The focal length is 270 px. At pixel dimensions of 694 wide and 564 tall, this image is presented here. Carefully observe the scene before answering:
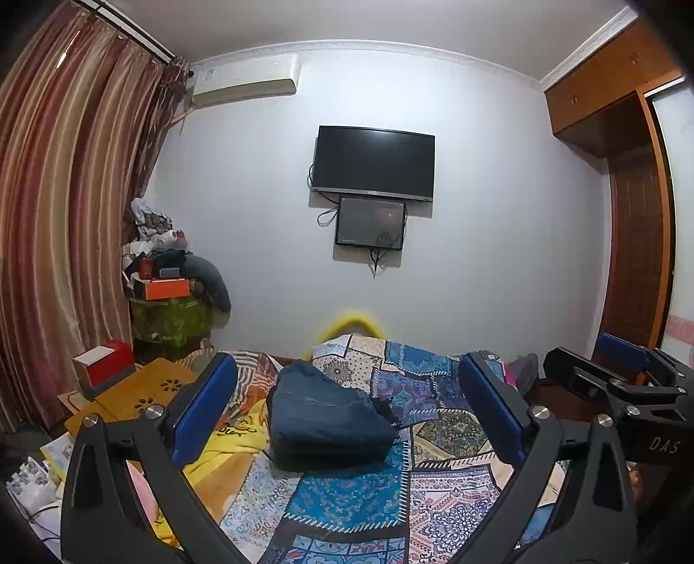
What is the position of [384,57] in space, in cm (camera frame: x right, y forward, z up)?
(26.7, 143.3, 163.1)

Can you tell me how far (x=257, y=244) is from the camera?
1.63m

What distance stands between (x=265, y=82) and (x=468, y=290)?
195.9 cm

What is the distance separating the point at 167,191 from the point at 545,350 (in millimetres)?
3188

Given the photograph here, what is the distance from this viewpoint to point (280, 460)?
44.8cm

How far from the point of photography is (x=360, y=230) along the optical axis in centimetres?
151.8

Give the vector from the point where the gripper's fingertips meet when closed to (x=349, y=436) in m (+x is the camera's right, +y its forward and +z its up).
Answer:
(0.003, 0.300, -0.254)

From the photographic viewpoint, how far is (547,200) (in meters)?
1.49

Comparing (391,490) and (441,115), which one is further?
(441,115)

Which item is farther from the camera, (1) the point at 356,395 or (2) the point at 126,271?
(2) the point at 126,271

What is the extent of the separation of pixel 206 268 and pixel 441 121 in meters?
1.78

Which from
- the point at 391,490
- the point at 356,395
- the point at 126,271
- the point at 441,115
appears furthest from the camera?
the point at 441,115

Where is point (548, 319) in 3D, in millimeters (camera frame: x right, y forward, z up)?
(1525, 1588, -301)

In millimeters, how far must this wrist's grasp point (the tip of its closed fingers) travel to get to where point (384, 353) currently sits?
829

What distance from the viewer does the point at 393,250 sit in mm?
1550

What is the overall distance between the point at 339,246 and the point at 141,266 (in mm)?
1240

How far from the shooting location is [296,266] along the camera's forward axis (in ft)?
5.39

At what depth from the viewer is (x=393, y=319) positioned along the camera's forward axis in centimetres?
165.2

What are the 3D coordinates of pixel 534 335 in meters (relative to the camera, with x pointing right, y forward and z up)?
(1.391, 1.611, -0.413)

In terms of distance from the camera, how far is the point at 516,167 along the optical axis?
147.7cm

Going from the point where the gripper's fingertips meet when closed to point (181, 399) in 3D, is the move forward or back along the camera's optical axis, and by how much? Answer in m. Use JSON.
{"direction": "back", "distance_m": 0.047}

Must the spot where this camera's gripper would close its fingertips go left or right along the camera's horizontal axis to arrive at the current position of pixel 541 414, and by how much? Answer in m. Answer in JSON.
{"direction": "right", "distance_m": 0.071}

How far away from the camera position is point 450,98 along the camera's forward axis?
1447 millimetres

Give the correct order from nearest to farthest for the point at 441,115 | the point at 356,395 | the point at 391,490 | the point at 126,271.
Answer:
the point at 391,490, the point at 356,395, the point at 126,271, the point at 441,115

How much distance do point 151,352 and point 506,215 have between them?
2.47 m

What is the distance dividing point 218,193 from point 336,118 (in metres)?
0.94
